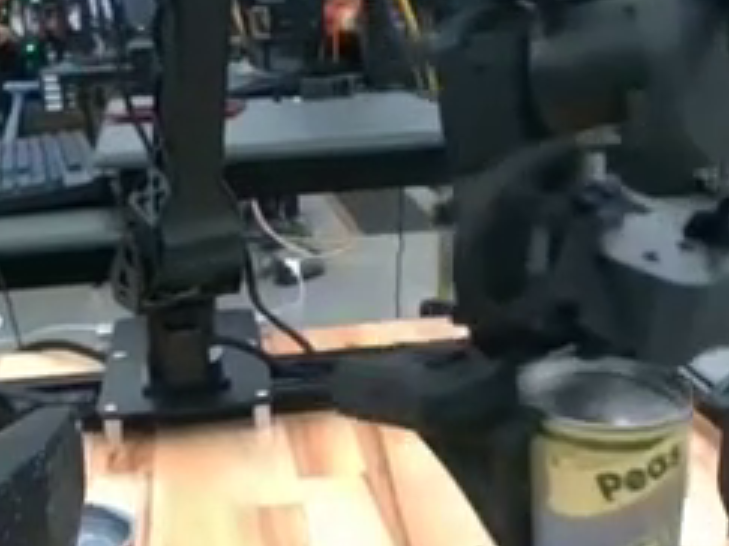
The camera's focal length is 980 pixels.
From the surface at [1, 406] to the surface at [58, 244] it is 338 millimetres.
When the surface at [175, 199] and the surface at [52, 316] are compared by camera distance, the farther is the surface at [52, 316].
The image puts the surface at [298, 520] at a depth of 575 millimetres.
